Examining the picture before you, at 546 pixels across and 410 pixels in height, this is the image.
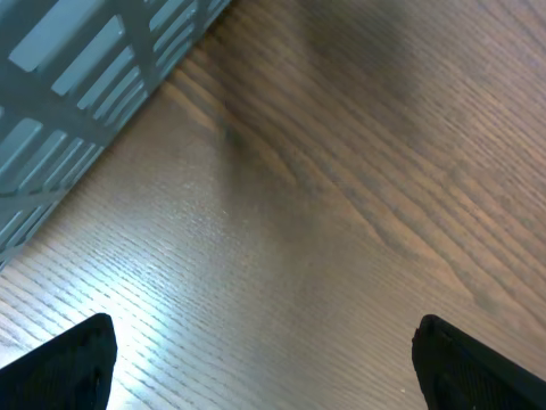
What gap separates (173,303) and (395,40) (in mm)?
242

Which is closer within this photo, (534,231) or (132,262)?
(132,262)

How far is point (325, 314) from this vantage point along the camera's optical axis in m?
0.260

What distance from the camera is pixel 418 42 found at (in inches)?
10.70

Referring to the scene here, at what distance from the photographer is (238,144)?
249 millimetres

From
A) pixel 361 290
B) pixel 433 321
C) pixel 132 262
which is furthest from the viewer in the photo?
pixel 361 290

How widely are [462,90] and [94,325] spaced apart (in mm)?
288

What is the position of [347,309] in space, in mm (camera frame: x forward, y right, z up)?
(263, 52, -74)

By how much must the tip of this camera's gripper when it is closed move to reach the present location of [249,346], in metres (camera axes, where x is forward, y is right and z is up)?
(0.156, -0.012, -0.063)

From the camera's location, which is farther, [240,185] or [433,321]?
[240,185]

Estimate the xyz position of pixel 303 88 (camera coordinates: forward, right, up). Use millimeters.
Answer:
(257, 21, 81)

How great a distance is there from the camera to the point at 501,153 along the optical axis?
283 millimetres

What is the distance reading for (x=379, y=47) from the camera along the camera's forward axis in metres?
0.267

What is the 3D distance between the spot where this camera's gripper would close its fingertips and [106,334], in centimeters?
4.0

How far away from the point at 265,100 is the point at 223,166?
54 millimetres

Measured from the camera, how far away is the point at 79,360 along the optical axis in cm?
7.9

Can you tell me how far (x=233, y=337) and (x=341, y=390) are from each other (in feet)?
0.285

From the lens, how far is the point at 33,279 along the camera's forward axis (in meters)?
0.228

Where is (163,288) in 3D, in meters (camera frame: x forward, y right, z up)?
(0.242, -0.073, -0.055)

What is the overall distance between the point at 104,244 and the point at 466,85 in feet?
0.925

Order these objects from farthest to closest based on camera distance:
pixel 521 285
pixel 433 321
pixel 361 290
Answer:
pixel 521 285
pixel 361 290
pixel 433 321

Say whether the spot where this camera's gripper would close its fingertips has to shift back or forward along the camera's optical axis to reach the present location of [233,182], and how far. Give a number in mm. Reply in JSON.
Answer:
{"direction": "forward", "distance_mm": 154}

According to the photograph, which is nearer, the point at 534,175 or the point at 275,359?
the point at 275,359

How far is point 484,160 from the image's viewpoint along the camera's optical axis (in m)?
0.281

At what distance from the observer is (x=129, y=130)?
237 millimetres

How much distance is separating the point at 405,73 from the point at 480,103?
0.208ft

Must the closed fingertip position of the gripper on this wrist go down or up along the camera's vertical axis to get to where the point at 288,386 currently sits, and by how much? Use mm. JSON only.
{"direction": "down", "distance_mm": 92}
